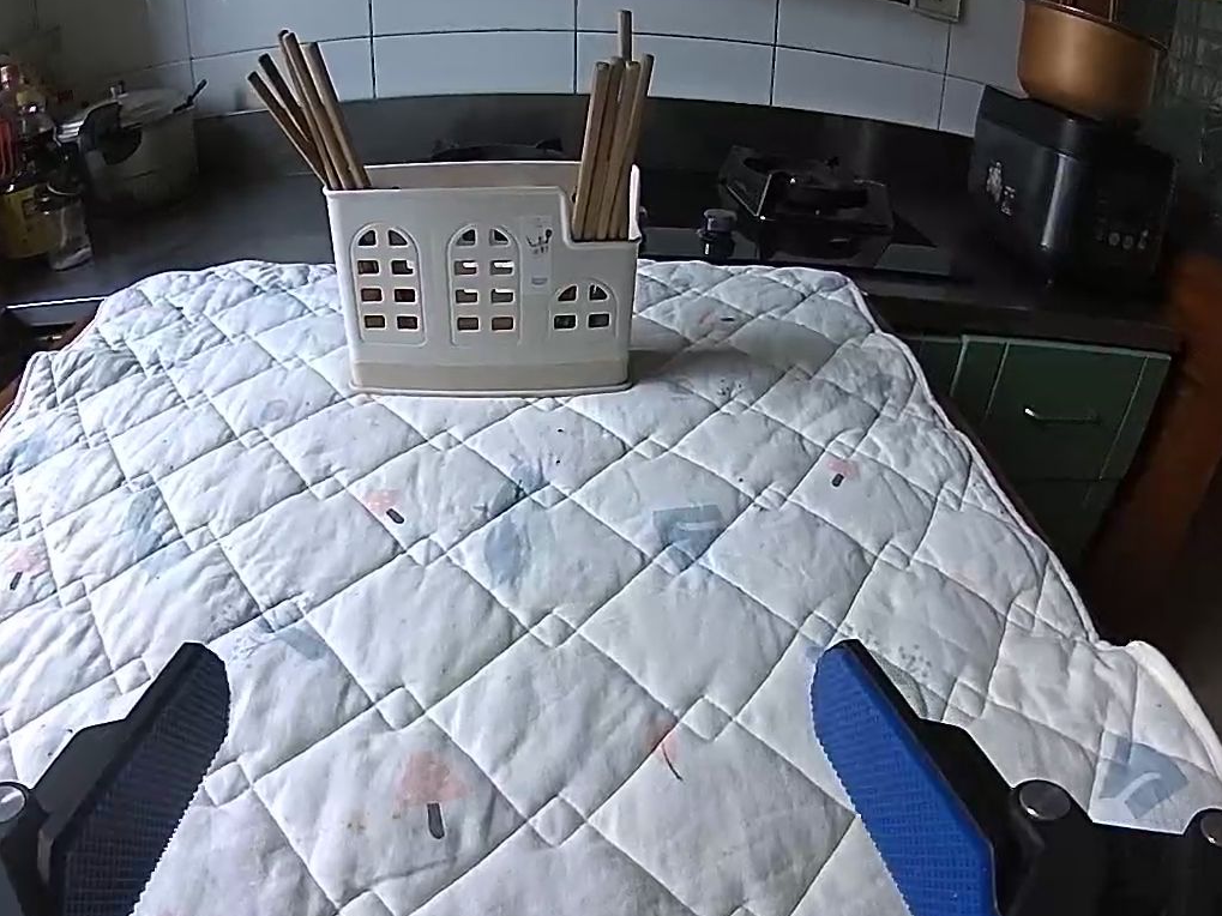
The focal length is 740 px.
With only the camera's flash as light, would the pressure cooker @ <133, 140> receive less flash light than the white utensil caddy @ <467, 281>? Yes.
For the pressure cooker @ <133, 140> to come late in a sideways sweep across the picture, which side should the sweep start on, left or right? Right.
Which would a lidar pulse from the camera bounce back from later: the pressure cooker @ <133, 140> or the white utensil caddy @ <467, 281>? The pressure cooker.
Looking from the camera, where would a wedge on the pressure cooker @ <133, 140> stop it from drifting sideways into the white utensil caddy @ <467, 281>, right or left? Right.
